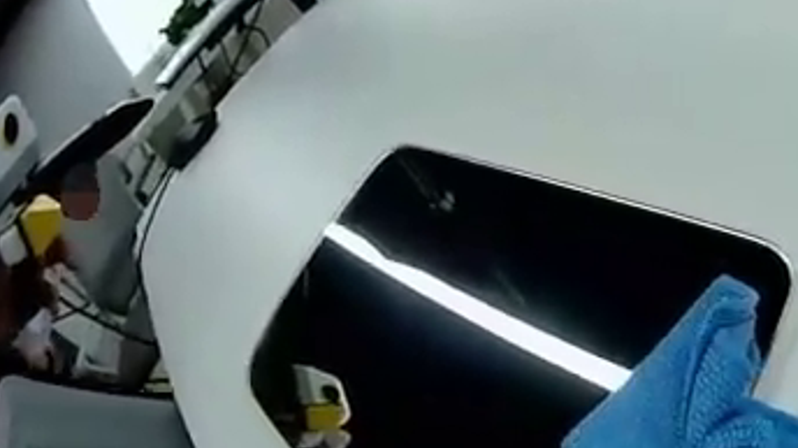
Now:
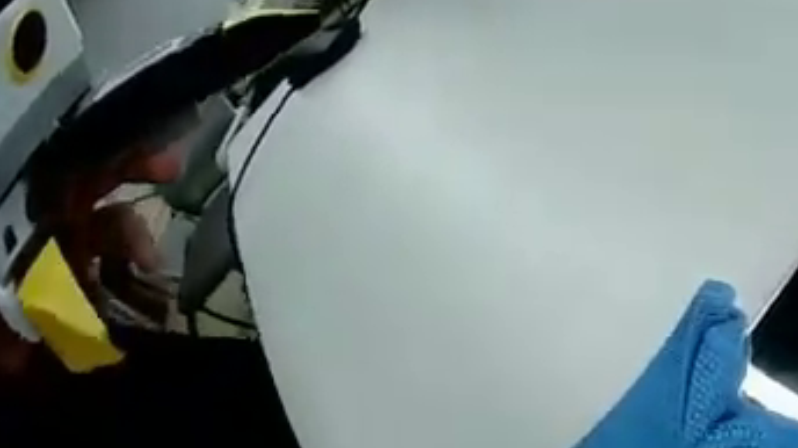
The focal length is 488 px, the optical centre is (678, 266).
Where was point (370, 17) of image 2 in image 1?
[228, 105]
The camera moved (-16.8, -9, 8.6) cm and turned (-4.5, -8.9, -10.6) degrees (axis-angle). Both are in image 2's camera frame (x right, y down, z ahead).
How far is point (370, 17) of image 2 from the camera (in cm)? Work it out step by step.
Same point in image 1: (228, 105)
Lens distortion: too large to triangulate
Depth ≈ 40.8 cm
